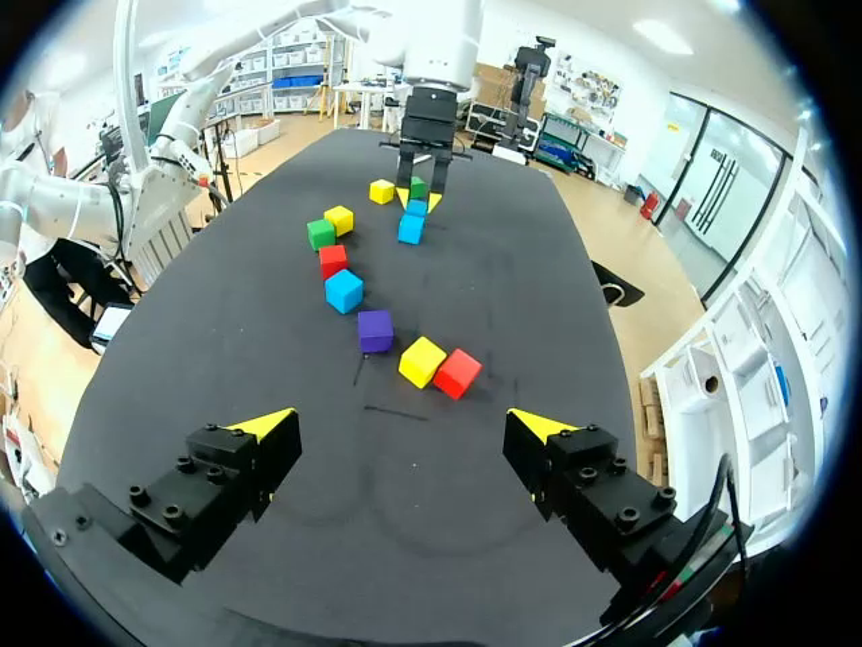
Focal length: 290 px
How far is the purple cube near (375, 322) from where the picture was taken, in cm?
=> about 26.7 cm
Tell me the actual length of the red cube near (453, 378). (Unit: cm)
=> about 4.2 cm
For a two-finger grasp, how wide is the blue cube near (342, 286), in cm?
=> about 4.1 cm
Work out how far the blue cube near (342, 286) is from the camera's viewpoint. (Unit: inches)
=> about 11.4 in
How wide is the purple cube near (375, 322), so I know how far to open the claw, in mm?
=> about 32 mm
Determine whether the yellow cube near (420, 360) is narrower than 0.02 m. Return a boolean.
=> false
